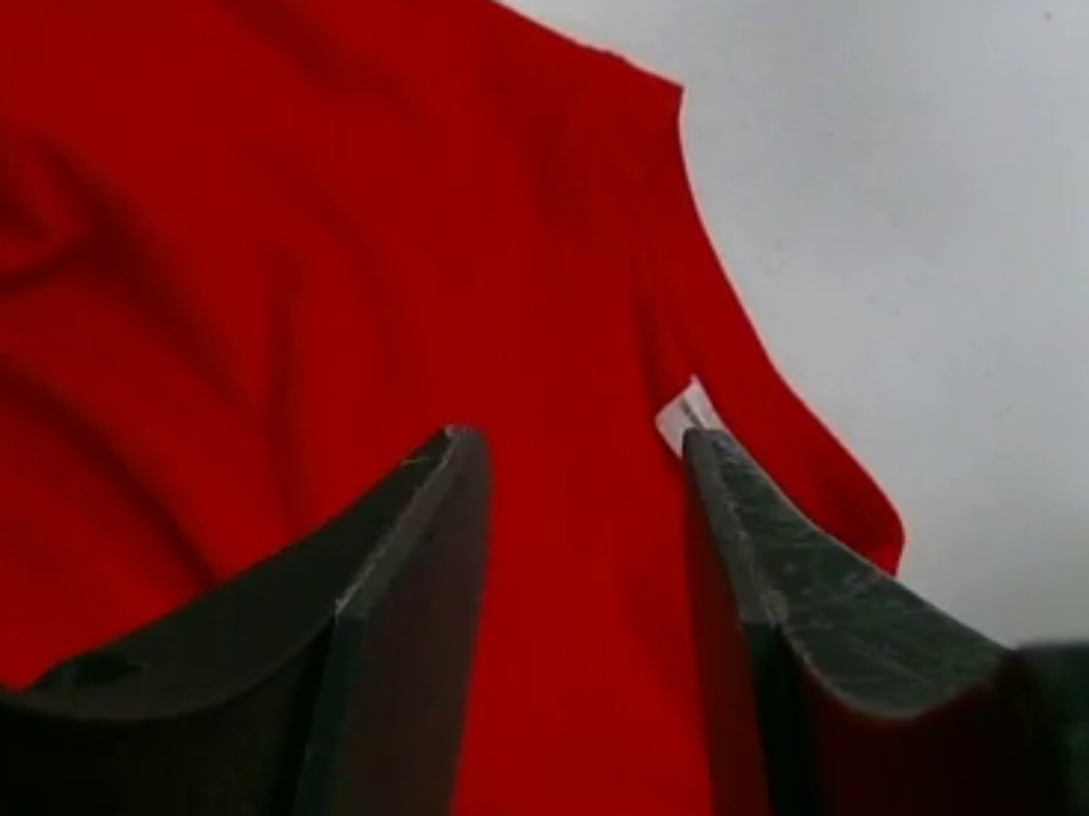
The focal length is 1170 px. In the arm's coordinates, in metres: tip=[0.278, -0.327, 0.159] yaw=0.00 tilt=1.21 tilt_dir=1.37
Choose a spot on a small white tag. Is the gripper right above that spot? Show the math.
Small white tag: at (689, 408)
Where the gripper would land: (303, 540)
Offset right in the picture ≈ 0.107 m
Offset up in the picture ≈ 0.041 m
Picture right, in the arm's axes = (cos(yaw), sin(yaw)) = (cos(0.00), sin(0.00)) = (1.000, 0.000)
Picture up, in the arm's axes = (-sin(yaw), cos(yaw)) = (0.000, 1.000)
Move = offset right * picture right + offset up * picture up = 0.107 * (1.000, 0.000) + 0.041 * (0.000, 1.000) = (0.107, 0.041) m
Target = tip + move = (0.278, -0.327) + (0.107, 0.041) = (0.385, -0.286) m
Length of the move = sqrt(0.107^2 + 0.041^2) = 0.115 m
Lined up (within 0.02 m)? 0.115 >= 0.02, so no
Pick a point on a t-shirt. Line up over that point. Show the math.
T-shirt: at (111, 215)
Where the gripper would land: (303, 540)
Offset right in the picture ≈ -0.052 m
Offset up in the picture ≈ 0.064 m
Picture right, in the arm's axes = (cos(yaw), sin(yaw)) = (cos(0.00), sin(0.00)) = (1.000, 0.000)
Picture up, in the arm's axes = (-sin(yaw), cos(yaw)) = (0.000, 1.000)
Move = offset right * picture right + offset up * picture up = -0.052 * (1.000, 0.000) + 0.064 * (0.000, 1.000) = (-0.052, 0.064) m
Target = tip + move = (0.278, -0.327) + (-0.052, 0.064) = (0.226, -0.263) m
Length of the move = sqrt((-0.052)^2 + 0.064^2) = 0.082 m
Already lined up (within 0.02 m)? 0.082 >= 0.02, so no
